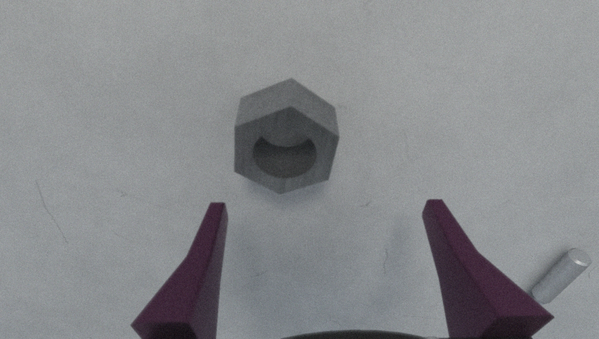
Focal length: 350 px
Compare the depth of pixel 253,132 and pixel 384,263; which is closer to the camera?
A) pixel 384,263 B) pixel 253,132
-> B
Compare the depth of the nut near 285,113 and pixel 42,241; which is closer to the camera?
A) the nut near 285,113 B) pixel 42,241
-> A
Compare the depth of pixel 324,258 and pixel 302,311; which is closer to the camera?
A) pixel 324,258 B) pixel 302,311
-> A
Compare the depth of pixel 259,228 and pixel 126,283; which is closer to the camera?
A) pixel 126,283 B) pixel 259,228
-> B
